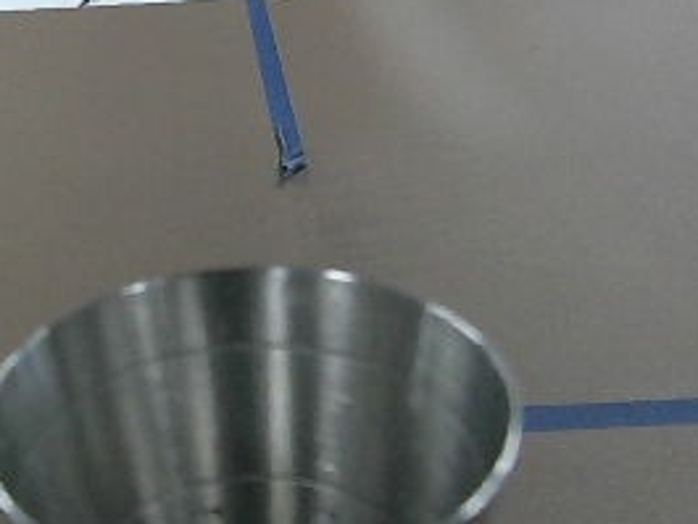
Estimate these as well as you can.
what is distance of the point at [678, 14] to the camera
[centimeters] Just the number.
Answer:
61.5
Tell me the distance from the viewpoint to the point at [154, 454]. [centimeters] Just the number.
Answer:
21.6
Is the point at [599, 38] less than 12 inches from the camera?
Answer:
no
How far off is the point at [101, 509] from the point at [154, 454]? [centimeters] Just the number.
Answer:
1.5
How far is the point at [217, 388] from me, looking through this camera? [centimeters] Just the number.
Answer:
22.2
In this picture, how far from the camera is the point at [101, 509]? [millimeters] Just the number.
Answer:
205
